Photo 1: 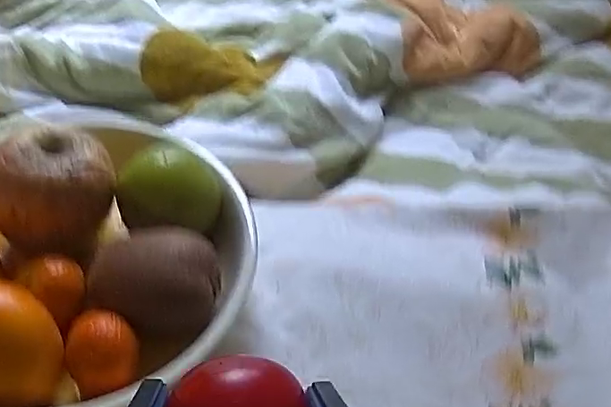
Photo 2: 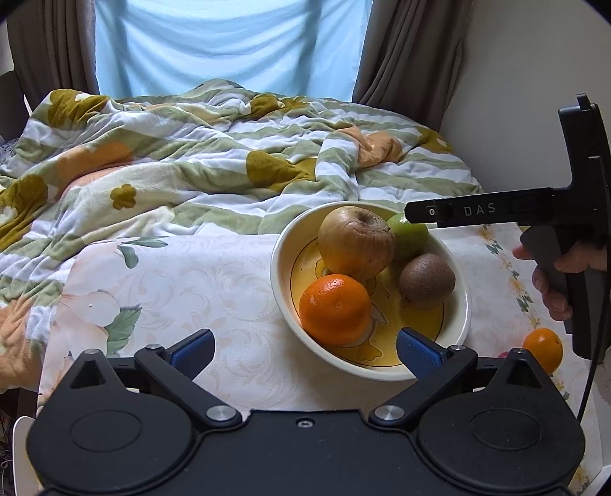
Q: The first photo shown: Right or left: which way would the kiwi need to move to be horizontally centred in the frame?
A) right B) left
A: A
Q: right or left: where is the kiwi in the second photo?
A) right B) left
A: A
